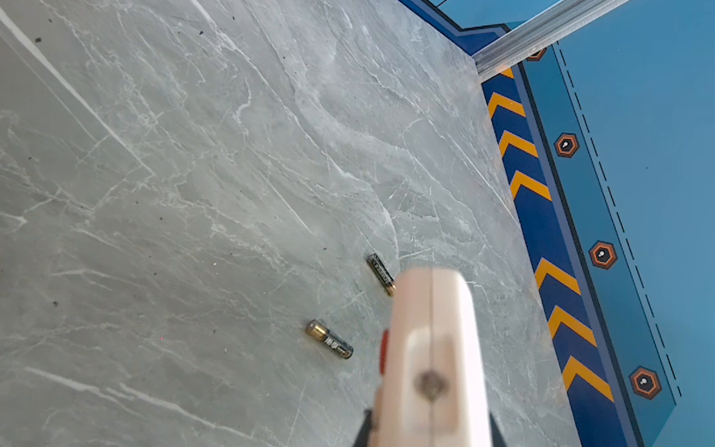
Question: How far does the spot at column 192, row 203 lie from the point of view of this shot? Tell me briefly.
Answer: Around 31.4cm.

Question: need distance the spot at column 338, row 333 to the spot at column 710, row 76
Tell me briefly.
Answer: Around 68.3cm.

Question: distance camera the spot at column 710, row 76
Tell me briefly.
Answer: 59.4cm or so.

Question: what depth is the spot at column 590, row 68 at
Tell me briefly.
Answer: It's about 72.7cm away.

